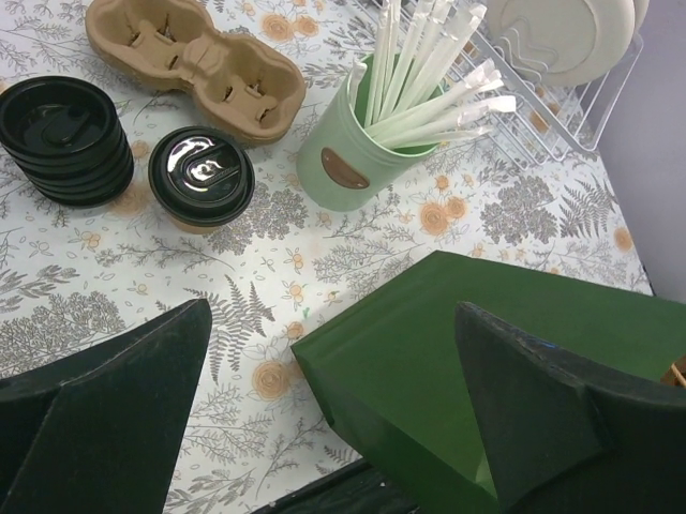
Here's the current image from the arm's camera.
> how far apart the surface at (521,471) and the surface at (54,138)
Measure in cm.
Just about 40.4cm.
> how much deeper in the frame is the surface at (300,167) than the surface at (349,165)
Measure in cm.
The gap is 8.1cm.
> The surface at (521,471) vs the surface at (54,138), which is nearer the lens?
The surface at (521,471), I think.
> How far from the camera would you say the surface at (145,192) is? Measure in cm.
The camera is 43.0cm from the surface at (145,192).
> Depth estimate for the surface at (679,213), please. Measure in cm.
Its depth is about 65.7cm.
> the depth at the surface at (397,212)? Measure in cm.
About 53.6cm.
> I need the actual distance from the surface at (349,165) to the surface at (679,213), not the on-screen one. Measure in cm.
I get 59.0cm.
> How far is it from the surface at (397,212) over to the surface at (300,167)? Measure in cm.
approx 13.8cm
